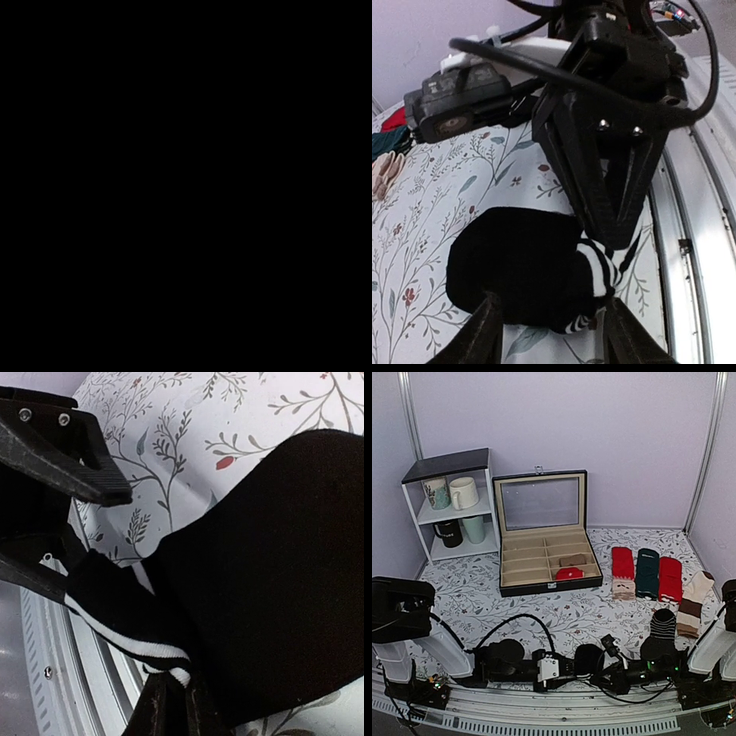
the banded cuff at (131, 636) left or right of hand = Left.
Camera frame vertical offset sign from the gripper's centerline for the banded cuff at (131, 636) = Up.
the banded cuff at (131, 636) depth estimate = 87 millimeters.
